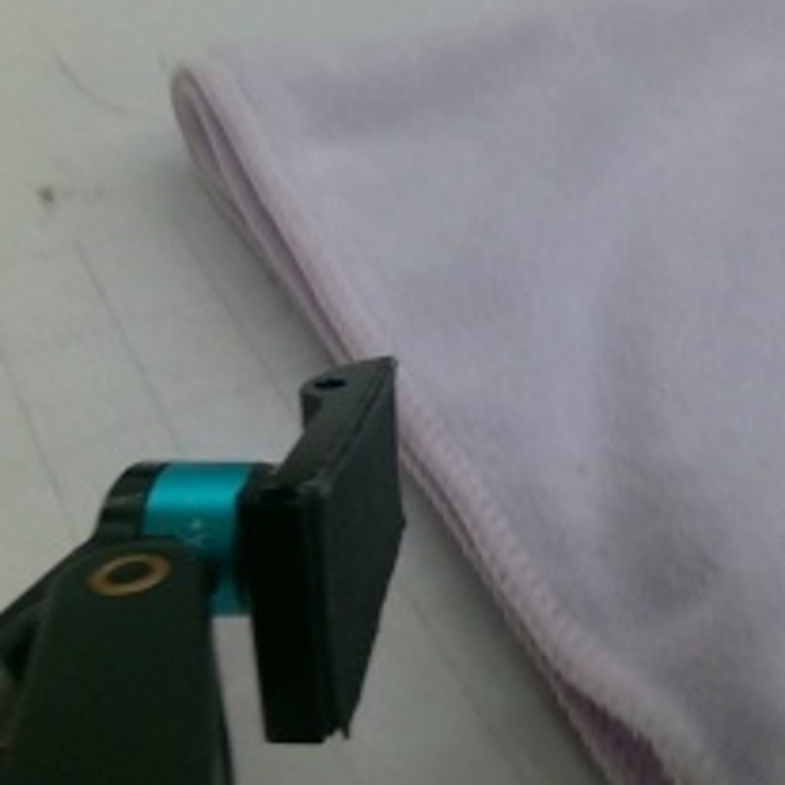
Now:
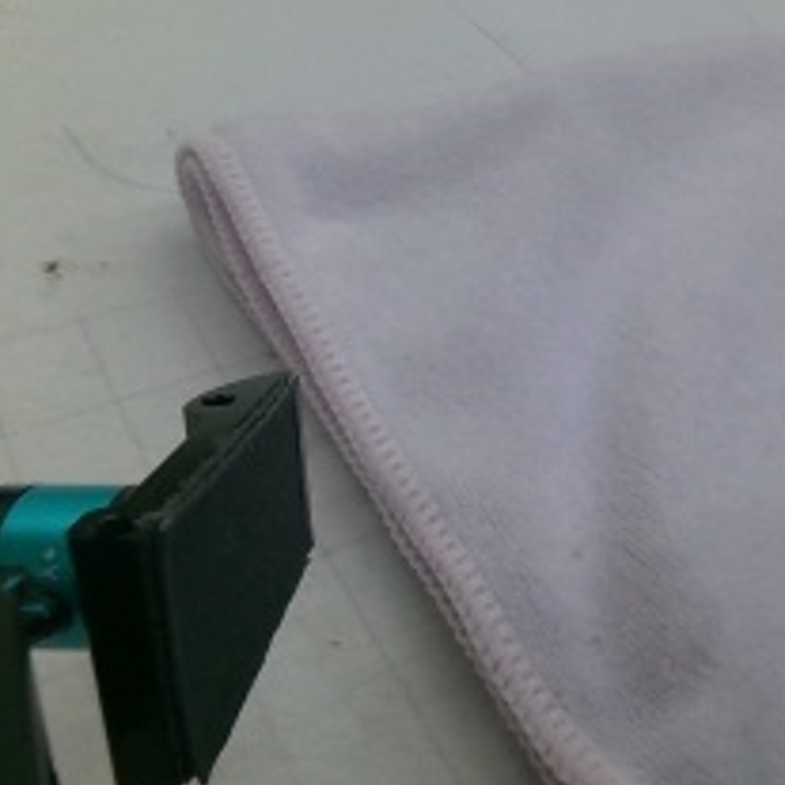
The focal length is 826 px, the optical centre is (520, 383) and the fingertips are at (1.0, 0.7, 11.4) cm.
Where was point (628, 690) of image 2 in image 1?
[634, 597]
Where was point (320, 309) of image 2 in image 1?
[322, 231]
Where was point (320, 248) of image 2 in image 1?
[321, 171]
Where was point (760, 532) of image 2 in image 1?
[763, 449]
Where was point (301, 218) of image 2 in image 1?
[301, 141]
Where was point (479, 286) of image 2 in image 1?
[482, 210]
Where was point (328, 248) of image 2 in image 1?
[328, 171]
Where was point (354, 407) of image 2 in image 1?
[357, 327]
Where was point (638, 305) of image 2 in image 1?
[642, 230]
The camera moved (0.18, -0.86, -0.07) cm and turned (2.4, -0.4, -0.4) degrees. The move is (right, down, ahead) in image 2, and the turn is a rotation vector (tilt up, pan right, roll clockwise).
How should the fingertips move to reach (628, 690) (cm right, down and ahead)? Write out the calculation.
Same point in image 1: (634, 597)
Lens distortion: small
With the camera's turn undone = (634, 597) rotated by (-2.4, 0.4, 0.4) degrees = (640, 635)
Disparity in y = 635 - 690 = -55 px
Pixels from centre = 635 - 383 = 252 px
Depth = (focal length * move down - pixels from centre * move ahead) / disparity = (826 * (-0.86) - 252 * (-0.07)) / (-55) = (-710.36 - (-17.64)) / (-55) = -692.72 / (-55) = 12.6 cm
Right of the camera = (x - centre x) * depth / focal length = (628 - 520) * 12.6 / 826 = 1.6 cm
Down from the camera = (y - centre y) * depth / focal length = (690 - 383) * 12.6 / 826 = 4.7 cm
From the fingertips = (right, down, depth) - fingertips = (1.6, 4.7, 12.6) - (1.0, 0.7, 11.4) = (0.6, 4.0, 1.2) cm
Is that point where the fingertips would close? no
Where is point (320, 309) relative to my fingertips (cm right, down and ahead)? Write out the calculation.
Same point in image 1: (322, 231)
Lens distortion: small
With the camera's turn undone = (322, 231) rotated by (-2.4, 0.4, 0.4) degrees = (330, 265)
Disparity in y = 265 - 309 = -44 px
Pixels from centre = 265 - 383 = -118 px
Depth = (focal length * move down - pixels from centre * move ahead) / disparity = (826 * (-0.86) - (-118) * (-0.07)) / (-44) = (-710.36 - 8.26) / (-44) = -718.62 / (-44) = 16.3 cm
Right of the camera = (x - centre x) * depth / focal length = (320 - 520) * 16.3 / 826 = -3.9 cm
Down from the camera = (y - centre y) * depth / focal length = (309 - 383) * 16.3 / 826 = -1.5 cm
From the fingertips = (right, down, depth) - fingertips = (-3.9, -1.5, 16.3) - (1.0, 0.7, 11.4) = (-4.9, -2.2, 4.9) cm
Is that point where the fingertips would close? no
